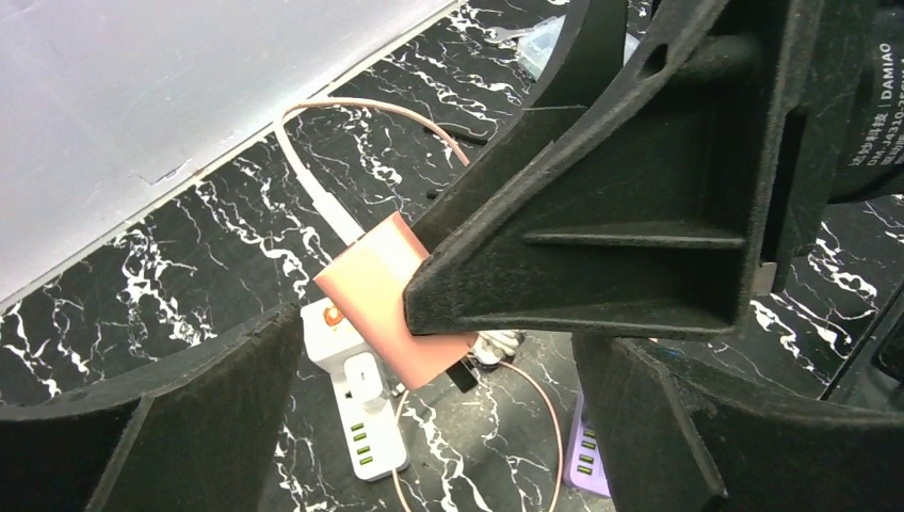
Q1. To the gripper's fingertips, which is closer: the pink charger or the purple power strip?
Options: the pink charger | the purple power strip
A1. the pink charger

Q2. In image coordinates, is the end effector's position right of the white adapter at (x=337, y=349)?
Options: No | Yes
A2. Yes

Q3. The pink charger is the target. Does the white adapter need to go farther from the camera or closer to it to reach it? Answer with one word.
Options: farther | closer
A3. closer

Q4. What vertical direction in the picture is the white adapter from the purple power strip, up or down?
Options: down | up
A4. up

